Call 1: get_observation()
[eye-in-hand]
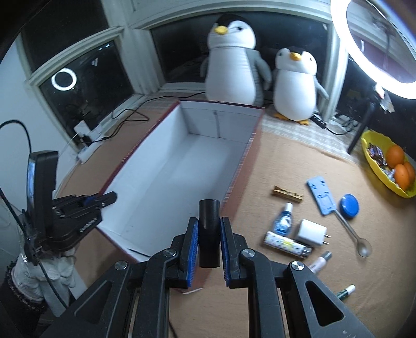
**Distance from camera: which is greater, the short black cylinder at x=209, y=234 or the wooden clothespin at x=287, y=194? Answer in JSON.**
{"result": "wooden clothespin"}

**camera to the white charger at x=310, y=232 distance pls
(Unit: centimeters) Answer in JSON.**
{"result_cm": 20.5}

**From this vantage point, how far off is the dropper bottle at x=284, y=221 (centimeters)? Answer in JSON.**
{"result_cm": 23.7}

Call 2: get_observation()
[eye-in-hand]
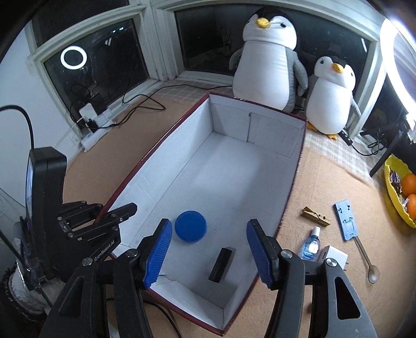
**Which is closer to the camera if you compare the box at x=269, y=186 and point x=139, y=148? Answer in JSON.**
{"result": "box at x=269, y=186"}

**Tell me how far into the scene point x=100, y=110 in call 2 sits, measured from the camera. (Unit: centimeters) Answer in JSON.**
{"result_cm": 38.7}

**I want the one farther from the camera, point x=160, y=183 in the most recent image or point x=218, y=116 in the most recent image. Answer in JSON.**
{"result": "point x=218, y=116 in the most recent image"}

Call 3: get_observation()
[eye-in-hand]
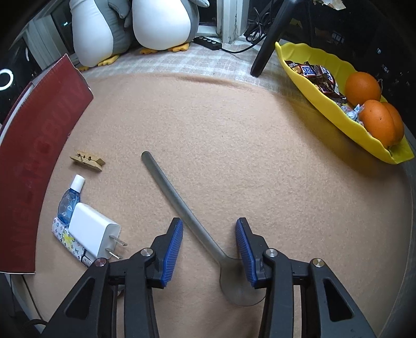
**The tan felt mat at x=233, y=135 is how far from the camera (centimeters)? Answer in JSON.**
{"result_cm": 15.3}

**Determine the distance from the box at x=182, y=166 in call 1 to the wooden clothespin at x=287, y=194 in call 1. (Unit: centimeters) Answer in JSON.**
{"result_cm": 22.1}

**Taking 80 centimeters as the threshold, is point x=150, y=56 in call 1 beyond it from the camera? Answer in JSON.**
{"result": false}

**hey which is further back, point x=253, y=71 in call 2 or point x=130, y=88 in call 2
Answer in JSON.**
{"result": "point x=130, y=88 in call 2"}

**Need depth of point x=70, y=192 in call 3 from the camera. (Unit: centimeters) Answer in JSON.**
{"result_cm": 12.5}

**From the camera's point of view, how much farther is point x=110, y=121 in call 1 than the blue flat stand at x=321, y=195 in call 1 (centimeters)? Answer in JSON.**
{"result_cm": 28.1}

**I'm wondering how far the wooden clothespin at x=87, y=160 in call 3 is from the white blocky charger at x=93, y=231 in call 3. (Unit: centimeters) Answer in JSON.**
{"result_cm": 8.2}

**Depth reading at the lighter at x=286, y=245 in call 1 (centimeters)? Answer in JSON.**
{"result_cm": 21.5}

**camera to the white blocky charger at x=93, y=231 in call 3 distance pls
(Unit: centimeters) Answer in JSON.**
{"result_cm": 10.3}

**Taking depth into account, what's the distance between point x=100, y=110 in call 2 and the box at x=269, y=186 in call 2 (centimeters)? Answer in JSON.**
{"result_cm": 52.1}

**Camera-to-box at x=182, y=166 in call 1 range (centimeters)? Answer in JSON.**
{"result_cm": 34.3}

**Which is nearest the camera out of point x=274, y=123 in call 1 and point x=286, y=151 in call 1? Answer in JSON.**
{"result": "point x=286, y=151 in call 1"}

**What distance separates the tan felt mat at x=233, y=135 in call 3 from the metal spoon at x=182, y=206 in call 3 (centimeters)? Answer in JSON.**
{"result_cm": 8.4}

